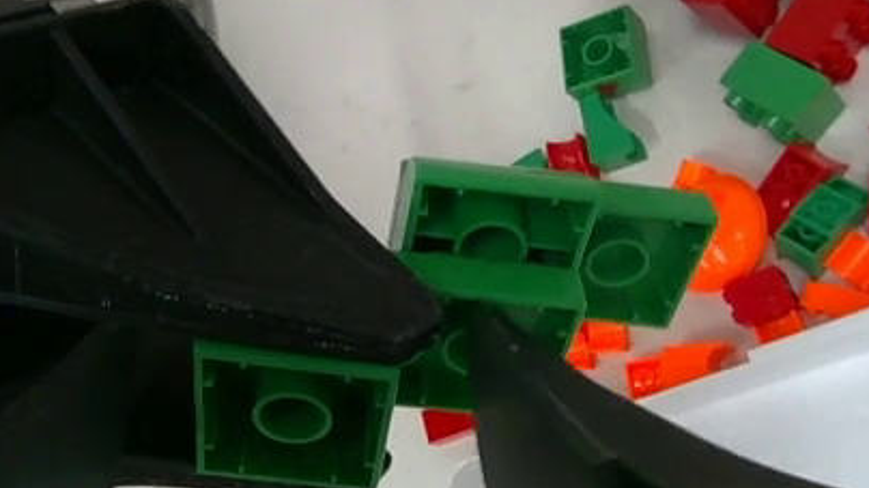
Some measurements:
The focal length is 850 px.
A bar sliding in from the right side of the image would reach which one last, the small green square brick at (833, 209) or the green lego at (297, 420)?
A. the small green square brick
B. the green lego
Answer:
B
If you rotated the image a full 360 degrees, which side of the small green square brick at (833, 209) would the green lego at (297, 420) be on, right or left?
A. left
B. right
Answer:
A
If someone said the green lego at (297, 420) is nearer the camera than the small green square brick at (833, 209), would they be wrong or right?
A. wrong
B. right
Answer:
B
